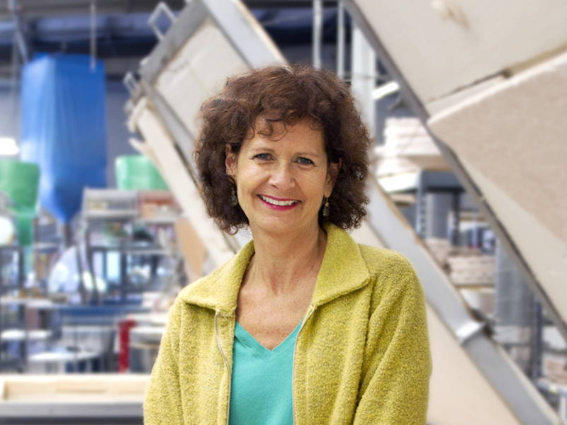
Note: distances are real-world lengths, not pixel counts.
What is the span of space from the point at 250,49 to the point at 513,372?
130 centimetres

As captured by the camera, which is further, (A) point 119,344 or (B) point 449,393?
(A) point 119,344

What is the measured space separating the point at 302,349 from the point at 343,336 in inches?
2.9

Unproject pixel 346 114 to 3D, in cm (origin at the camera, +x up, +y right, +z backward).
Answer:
(18, 11, -145)

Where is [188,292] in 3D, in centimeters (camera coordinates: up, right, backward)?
(-15, -18, -155)

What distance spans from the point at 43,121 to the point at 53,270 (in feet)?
7.89

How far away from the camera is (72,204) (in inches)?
496

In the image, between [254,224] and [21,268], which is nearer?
[254,224]

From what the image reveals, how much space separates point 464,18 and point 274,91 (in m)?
0.45

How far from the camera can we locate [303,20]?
50.2 feet

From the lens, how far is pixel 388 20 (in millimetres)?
1922

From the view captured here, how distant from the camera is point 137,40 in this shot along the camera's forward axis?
1629cm

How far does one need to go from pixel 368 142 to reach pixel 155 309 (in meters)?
6.51

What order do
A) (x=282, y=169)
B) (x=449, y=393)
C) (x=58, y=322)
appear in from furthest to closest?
(x=58, y=322)
(x=449, y=393)
(x=282, y=169)

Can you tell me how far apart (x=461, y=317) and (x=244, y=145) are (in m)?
1.20

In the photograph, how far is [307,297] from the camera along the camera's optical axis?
4.82 feet

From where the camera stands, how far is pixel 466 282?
421cm

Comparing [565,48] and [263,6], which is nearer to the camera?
[565,48]

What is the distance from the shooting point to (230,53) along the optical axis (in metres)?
2.83

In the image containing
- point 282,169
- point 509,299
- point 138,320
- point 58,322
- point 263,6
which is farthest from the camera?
point 263,6

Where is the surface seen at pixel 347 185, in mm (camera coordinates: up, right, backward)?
(52, 122, -1540)

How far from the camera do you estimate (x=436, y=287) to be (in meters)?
2.44

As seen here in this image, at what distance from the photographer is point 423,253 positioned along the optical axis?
249 cm
